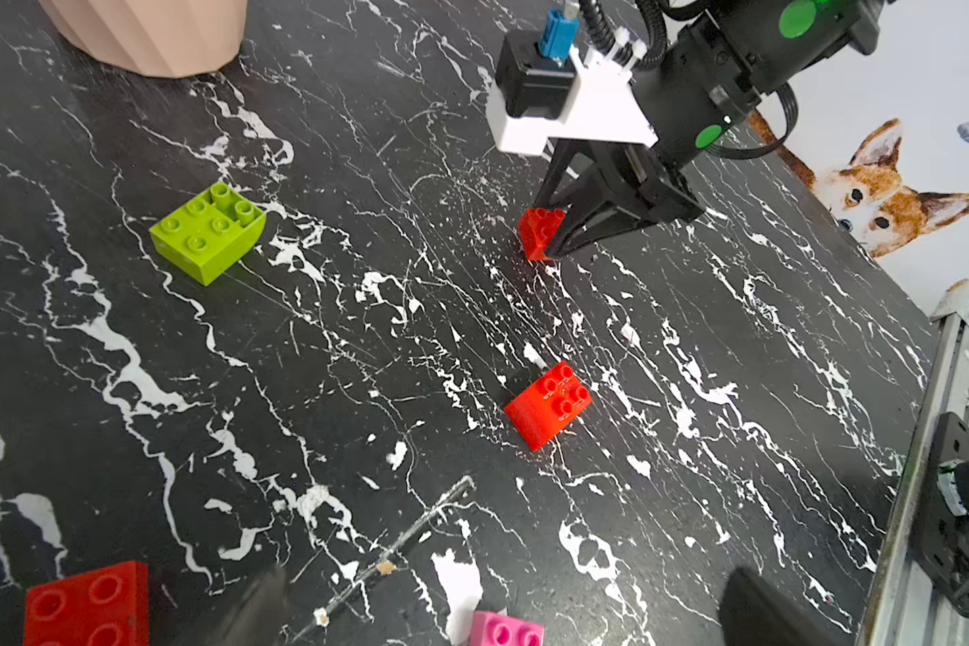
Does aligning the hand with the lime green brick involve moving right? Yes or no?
no
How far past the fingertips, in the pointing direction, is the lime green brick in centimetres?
roughly 18.0 centimetres
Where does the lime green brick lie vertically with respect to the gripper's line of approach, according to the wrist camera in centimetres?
2.4 centimetres up
